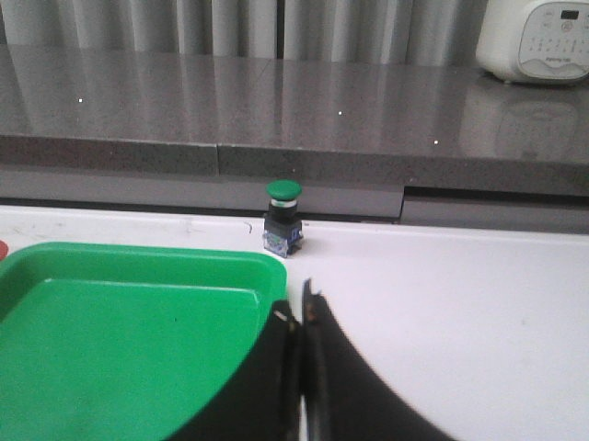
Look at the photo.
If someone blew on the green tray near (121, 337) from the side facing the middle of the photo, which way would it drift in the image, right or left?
left
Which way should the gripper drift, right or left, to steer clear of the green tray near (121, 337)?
right
